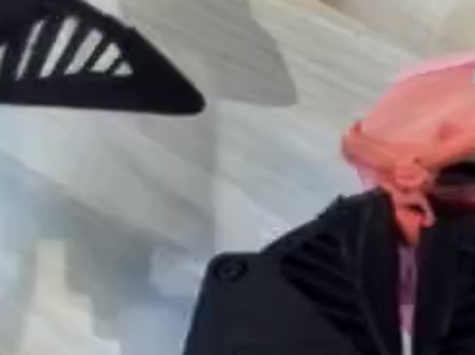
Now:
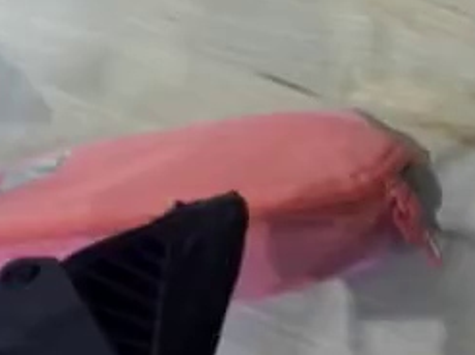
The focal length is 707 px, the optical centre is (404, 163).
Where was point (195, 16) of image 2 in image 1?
out of view
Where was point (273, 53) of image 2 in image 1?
out of view
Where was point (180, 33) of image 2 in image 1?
out of view
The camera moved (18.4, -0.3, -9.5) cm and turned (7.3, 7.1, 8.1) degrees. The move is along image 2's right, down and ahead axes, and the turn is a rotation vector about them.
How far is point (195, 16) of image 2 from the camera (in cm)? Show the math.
In image 1: out of view, so can't triangulate
Depth ≈ 36.7 cm
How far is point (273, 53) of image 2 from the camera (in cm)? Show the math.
In image 1: out of view, so can't triangulate
Depth ≈ 36.1 cm
